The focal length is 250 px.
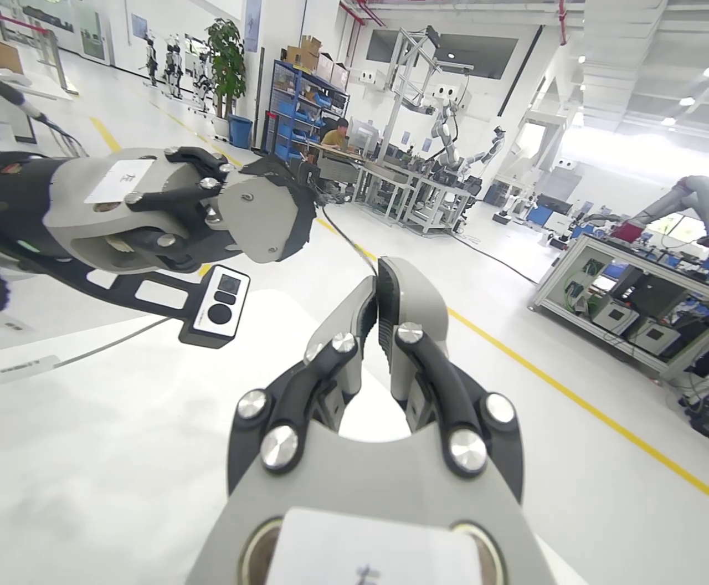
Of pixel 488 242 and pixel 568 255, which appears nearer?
pixel 568 255

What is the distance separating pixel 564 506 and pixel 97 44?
994.9cm

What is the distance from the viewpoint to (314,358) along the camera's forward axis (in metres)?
0.078

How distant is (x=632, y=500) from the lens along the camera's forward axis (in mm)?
1209

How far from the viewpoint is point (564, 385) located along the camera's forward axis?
1.813 meters

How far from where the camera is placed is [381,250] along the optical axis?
2.894 m

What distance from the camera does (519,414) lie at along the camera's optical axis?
4.738 ft

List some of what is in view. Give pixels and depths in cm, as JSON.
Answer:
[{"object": "white label", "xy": [119, 180], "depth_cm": 12.9}]

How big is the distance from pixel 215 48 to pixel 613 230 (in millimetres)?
6389

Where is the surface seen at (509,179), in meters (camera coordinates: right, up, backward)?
(3.327, 2.345, -6.123)

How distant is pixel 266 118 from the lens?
451.0 centimetres

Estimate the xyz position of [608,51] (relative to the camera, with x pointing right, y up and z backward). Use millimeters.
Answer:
(3837, 3672, -4040)

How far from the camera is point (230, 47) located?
416.6cm

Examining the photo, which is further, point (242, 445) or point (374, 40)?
point (374, 40)

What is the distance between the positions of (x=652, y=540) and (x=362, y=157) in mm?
4462

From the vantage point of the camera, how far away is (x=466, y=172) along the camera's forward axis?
403.3 cm

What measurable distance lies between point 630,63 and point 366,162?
15.079ft

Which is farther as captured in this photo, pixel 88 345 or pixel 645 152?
pixel 645 152
